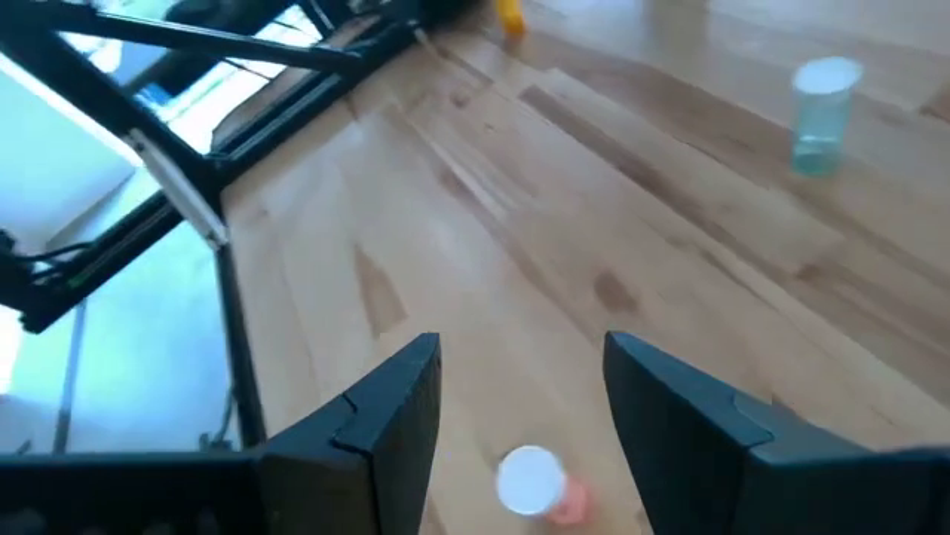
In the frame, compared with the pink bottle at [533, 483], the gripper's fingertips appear higher.
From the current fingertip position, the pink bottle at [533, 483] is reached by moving 10 mm right, 95 mm down and 56 mm forward.
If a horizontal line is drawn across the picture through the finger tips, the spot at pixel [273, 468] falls below it.
